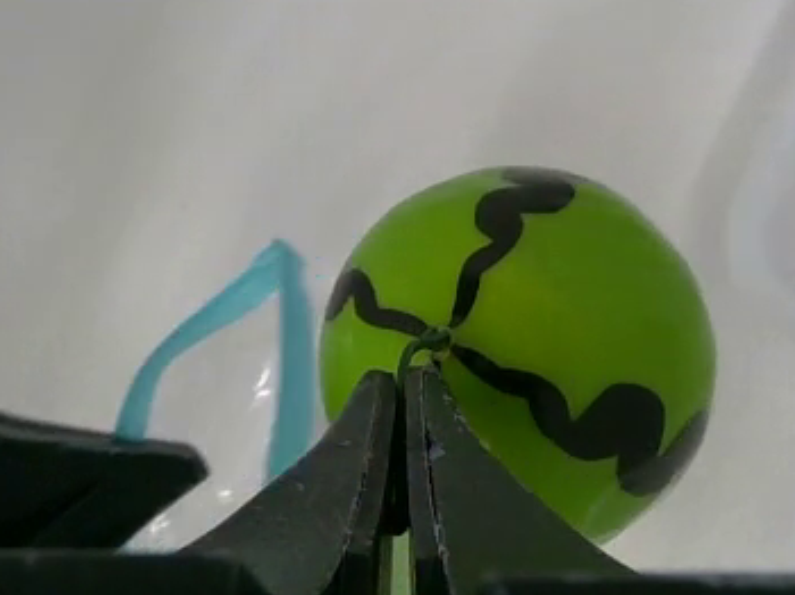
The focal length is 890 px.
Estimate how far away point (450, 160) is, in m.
0.459
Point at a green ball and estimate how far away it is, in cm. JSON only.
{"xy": [568, 307], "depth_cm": 15.2}
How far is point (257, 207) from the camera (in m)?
0.490
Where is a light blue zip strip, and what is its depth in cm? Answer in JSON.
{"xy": [275, 269], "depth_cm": 47.3}
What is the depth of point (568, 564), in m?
0.074
